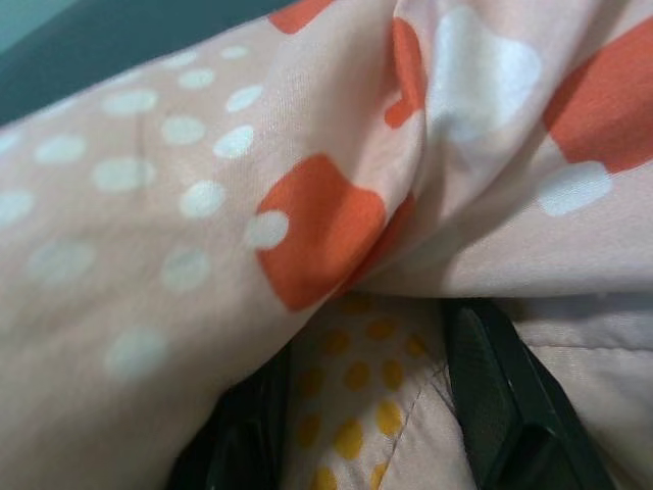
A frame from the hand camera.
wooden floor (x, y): not in view
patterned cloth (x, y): [328, 214]
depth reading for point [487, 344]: 7.6 cm
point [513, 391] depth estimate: 6.8 cm
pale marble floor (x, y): not visible
